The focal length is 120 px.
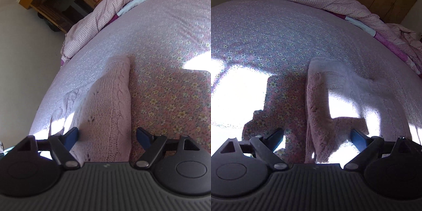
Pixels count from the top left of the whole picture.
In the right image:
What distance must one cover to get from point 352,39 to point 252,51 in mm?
441

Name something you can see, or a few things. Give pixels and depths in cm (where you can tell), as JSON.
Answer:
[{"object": "floral bedspread", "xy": [271, 48], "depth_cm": 23.2}, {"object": "small pink knitted sweater", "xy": [346, 90]}, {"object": "checked pink quilt", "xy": [373, 17], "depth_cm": 69.3}]

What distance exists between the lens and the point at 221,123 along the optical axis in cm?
12.4

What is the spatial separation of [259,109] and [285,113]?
39 mm

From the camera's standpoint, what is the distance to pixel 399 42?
848 mm

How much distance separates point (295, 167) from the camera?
0.060 m

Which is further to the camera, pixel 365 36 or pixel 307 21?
pixel 365 36

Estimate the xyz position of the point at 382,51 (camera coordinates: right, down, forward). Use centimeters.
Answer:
(42.0, -34.2, 63.2)

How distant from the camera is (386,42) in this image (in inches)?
32.19

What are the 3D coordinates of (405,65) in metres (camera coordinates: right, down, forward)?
(0.781, -0.348, 0.813)

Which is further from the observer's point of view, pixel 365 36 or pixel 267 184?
pixel 365 36

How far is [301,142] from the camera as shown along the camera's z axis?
6.26 inches

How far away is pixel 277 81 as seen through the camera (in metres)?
0.195

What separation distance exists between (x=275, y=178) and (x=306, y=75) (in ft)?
0.667

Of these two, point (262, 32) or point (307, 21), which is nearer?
point (262, 32)

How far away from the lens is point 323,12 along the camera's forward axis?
57.8 cm

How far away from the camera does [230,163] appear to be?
0.173ft

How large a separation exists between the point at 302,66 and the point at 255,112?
0.134m
